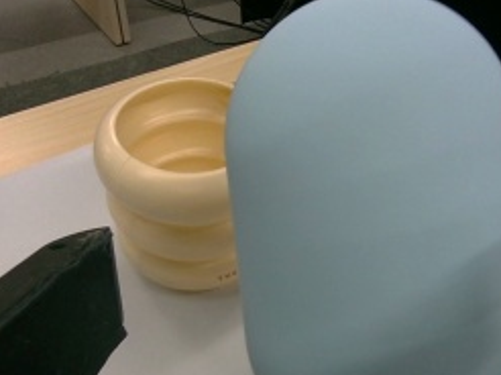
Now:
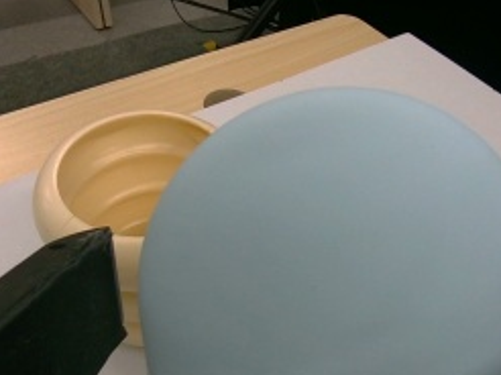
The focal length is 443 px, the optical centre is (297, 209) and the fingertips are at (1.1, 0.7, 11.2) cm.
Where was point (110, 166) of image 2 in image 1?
[159, 127]
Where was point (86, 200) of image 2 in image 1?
[142, 152]
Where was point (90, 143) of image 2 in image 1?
[139, 106]
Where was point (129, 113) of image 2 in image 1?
[171, 79]
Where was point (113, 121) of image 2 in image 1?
[157, 86]
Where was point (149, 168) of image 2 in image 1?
[191, 133]
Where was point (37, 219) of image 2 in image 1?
[100, 170]
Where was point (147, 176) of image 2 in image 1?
[190, 141]
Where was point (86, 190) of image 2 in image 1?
[142, 144]
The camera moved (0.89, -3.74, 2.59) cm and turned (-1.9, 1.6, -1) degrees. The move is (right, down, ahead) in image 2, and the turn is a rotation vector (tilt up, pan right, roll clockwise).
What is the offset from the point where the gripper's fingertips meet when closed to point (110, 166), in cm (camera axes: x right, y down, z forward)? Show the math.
Match in image 1: (159, 127)
Lens distortion: small
Without the rotation = (159, 127) rotated by (1.9, -1.6, 1) degrees = (146, 108)
Parallax in y = 108 - 166 = -58 px
Pixels from centre = 108 - 209 = -101 px
Depth = (focal length * move down - pixels from centre * move ahead) / parallax = (443 * (-3.74) - (-101) * 2.59) / (-58) = (-1656.82 - (-261.59)) / (-58) = -1395.23 / (-58) = 24.1 cm
Right of the camera = (x - centre x) * depth / focal length = (110 - 297) * 24.1 / 443 = -10.2 cm
Down from the camera = (y - centre y) * depth / focal length = (166 - 209) * 24.1 / 443 = -2.3 cm
Offset = (right, down, depth) - fingertips = (-10.2, -2.3, 24.1) - (1.1, 0.7, 11.2) = (-11.3, -3.0, 12.9) cm
Would closing now pinch that exact spot? no
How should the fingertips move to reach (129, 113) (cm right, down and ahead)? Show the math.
Match in image 1: (171, 79)
Lens distortion: small
Without the rotation = (171, 79) rotated by (1.9, -1.6, 1) degrees = (159, 59)
Parallax in y = 59 - 113 = -54 px
Pixels from centre = 59 - 209 = -150 px
Depth = (focal length * move down - pixels from centre * move ahead) / parallax = (443 * (-3.74) - (-150) * 2.59) / (-54) = (-1656.82 - (-388.5)) / (-54) = -1268.32 / (-54) = 23.5 cm
Right of the camera = (x - centre x) * depth / focal length = (129 - 297) * 23.5 / 443 = -8.9 cm
Down from the camera = (y - centre y) * depth / focal length = (113 - 209) * 23.5 / 443 = -5.1 cm
Offset = (right, down, depth) - fingertips = (-8.9, -5.1, 23.5) - (1.1, 0.7, 11.2) = (-10.0, -5.8, 12.3) cm
Would closing now pinch that exact spot? no
